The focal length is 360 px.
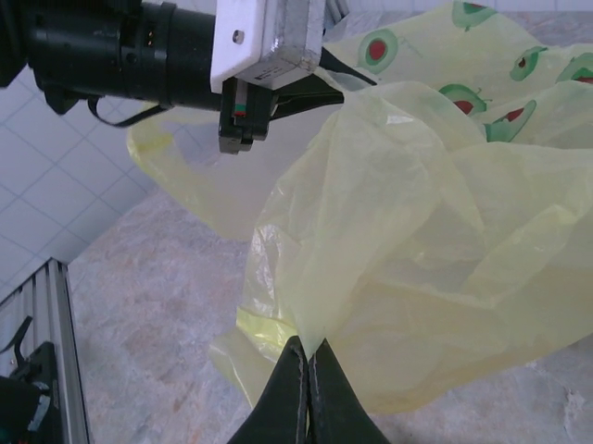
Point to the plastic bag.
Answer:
(417, 250)

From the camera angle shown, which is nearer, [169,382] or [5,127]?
[169,382]

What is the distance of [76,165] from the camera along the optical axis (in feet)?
2.02

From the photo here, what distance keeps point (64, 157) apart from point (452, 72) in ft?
1.97

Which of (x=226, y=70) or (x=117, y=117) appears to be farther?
(x=117, y=117)

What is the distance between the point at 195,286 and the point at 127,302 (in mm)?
116

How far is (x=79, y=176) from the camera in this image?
2.050 ft

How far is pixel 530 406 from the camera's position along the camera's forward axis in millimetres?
219

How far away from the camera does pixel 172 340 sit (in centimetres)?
39.2

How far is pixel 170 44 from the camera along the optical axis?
19.7cm

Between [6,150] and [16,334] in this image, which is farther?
[6,150]

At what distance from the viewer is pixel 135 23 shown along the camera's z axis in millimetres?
196

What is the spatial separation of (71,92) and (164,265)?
1.002 feet

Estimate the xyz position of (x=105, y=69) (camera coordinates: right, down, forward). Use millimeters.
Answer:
(-108, -85, 199)

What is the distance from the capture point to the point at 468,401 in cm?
23.6

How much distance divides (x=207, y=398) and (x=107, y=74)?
0.28 metres

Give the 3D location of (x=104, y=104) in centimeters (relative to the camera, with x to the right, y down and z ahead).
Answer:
(-32.7, -19.7, 60.1)

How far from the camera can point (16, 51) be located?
187 mm
